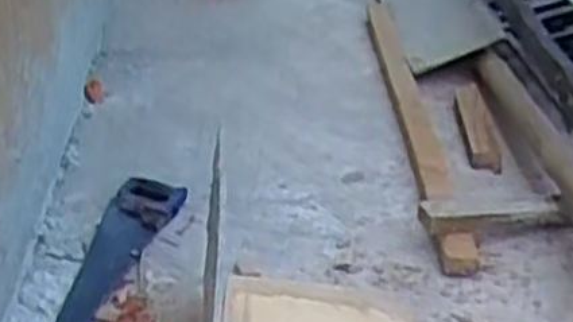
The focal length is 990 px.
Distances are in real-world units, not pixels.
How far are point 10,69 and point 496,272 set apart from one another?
0.809 meters

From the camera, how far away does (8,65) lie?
1.263 meters

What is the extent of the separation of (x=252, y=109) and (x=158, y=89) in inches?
7.03

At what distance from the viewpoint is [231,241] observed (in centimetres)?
152.2

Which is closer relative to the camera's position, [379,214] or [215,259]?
[215,259]

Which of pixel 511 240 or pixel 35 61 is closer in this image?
pixel 35 61

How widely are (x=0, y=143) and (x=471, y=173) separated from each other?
34.14 inches

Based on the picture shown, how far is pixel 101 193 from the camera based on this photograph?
161.7 cm

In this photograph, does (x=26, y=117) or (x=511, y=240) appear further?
(x=511, y=240)

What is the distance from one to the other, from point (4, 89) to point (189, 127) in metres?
0.514

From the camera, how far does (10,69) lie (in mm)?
1268

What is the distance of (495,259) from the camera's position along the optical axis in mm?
1596

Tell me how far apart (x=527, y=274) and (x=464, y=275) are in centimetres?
11.4

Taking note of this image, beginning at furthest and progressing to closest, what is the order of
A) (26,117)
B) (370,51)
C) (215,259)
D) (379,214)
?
(370,51) → (379,214) → (215,259) → (26,117)

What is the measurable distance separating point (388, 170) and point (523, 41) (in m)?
0.319

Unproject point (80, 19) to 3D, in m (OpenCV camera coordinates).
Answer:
(-0.359, -0.246, 1.724)

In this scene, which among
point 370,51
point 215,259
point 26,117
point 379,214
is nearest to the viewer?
point 26,117

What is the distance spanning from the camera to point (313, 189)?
1.682 m

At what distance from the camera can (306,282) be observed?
1.485 metres

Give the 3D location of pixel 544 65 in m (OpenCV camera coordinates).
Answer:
(0.417, -0.155, 1.613)

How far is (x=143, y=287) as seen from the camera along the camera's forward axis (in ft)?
4.814

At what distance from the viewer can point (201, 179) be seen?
1641 millimetres

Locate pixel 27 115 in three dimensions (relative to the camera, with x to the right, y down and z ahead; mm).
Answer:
(-358, -63, 1371)
